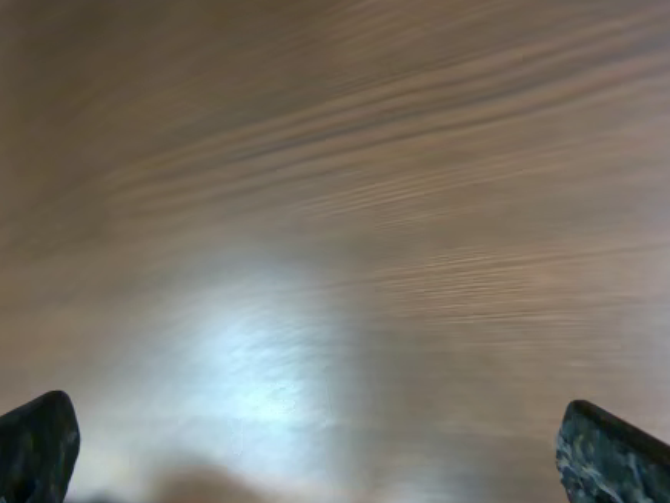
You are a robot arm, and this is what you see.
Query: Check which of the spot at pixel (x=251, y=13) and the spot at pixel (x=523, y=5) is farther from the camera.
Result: spot at pixel (x=251, y=13)
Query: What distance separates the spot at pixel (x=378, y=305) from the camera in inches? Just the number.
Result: 11.7
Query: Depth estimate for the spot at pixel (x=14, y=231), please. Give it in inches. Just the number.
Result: 17.1
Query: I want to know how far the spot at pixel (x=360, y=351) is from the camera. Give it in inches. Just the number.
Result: 12.5
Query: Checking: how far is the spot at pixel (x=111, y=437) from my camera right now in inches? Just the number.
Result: 20.0
